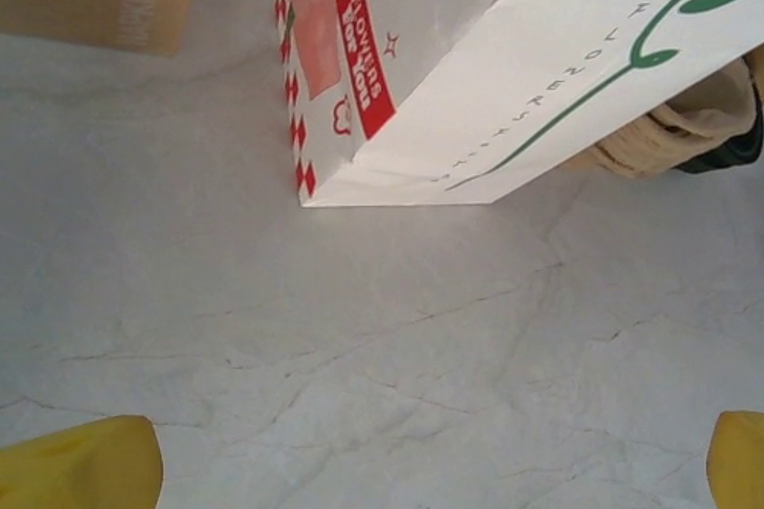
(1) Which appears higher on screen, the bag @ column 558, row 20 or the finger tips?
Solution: The bag @ column 558, row 20.
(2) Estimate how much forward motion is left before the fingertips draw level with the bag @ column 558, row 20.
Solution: Around 4.1 in.
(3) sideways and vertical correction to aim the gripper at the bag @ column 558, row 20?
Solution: 1.4 in right, 1.9 in up.
